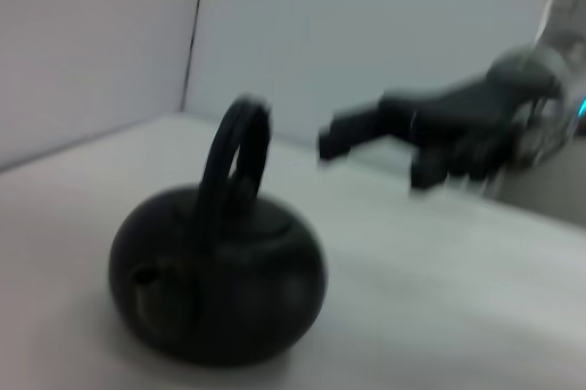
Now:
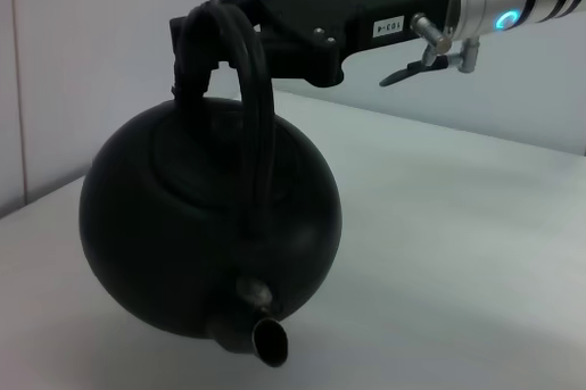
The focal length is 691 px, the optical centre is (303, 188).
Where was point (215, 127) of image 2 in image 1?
moved
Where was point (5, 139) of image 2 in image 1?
out of view
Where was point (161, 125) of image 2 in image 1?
moved
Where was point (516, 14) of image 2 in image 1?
moved
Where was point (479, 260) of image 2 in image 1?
[369, 286]
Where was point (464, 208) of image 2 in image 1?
[362, 238]
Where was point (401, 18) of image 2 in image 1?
moved
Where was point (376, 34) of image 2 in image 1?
moved
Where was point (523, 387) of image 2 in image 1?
out of view
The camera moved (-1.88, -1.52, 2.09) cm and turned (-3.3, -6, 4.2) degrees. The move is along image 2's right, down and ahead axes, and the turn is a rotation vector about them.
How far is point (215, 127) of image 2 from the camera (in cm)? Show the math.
Same point in image 1: it moved, so can't triangulate
Depth by eye ~ 33.5 cm
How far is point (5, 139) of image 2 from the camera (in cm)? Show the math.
Same point in image 1: out of view, so can't triangulate
Depth by eye ~ 51.8 cm
